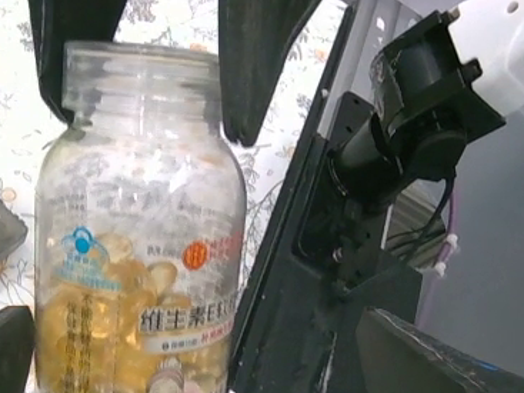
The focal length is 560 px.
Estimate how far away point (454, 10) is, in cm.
35.0
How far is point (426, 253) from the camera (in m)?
0.480
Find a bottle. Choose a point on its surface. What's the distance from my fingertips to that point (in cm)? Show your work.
Where the fingertips would meet: pixel (196, 321), depth ≈ 14.9 cm
Bottle: pixel (142, 199), depth ≈ 11.2 cm
Forward = object depth − fingertip depth = 11.2 − 14.9 = -3.7 cm
Right of the fingertips ≈ -1.1 cm
Down from the fingertips ≈ -2.9 cm
Distance = √(forward² + right² + down²) = √((-3.7)² + (-1.1)² + (-2.9)²) = 4.8 cm
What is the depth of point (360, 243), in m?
0.446
